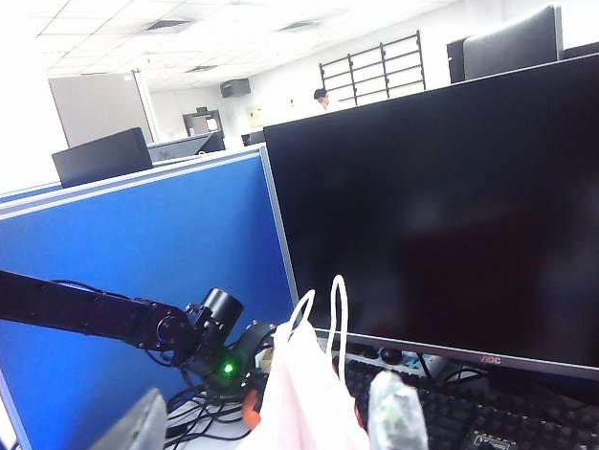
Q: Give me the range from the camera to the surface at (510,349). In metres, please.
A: 0.560 metres, roughly.
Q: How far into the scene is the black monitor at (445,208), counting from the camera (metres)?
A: 0.555 metres or so.
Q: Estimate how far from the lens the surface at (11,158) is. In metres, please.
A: I'd say 2.743 metres.
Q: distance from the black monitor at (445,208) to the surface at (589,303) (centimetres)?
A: ~19.2 centimetres
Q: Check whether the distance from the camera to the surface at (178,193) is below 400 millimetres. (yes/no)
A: no
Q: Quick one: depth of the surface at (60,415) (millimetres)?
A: The surface at (60,415) sits about 724 millimetres away.
